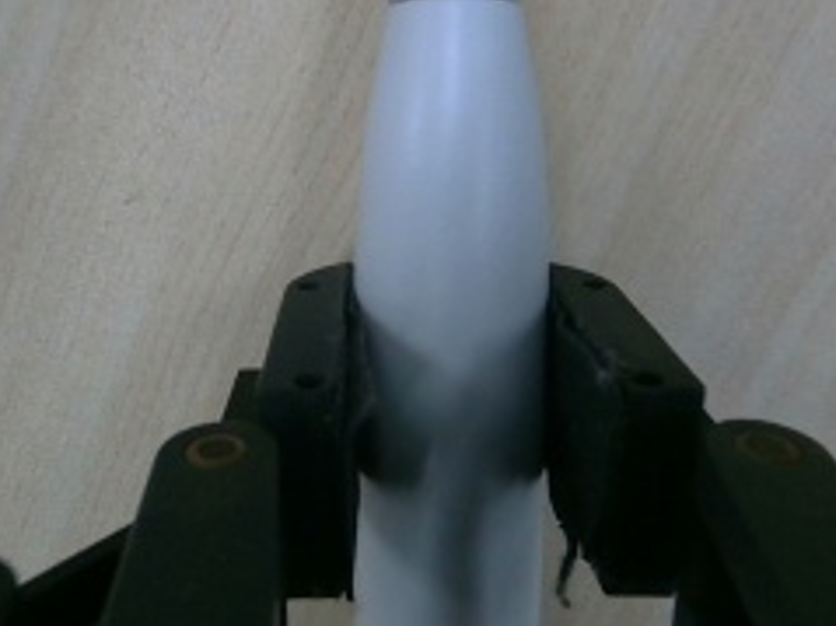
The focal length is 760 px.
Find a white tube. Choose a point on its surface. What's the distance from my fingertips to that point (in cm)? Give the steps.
Where the fingertips would meet: at (453, 316), depth ≈ 11.2 cm
White tube: at (452, 201), depth ≈ 8.1 cm
Forward = object depth − fingertip depth = 8.1 − 11.2 = -3.1 cm
Right of the fingertips ≈ -0.3 cm
Down from the fingertips ≈ -1.4 cm
Distance = √(forward² + right² + down²) = √((-3.1)² + (-0.3)² + (-1.4)²) = 3.4 cm
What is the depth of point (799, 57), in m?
0.103
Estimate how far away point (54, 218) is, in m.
0.108
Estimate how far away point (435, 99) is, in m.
0.082
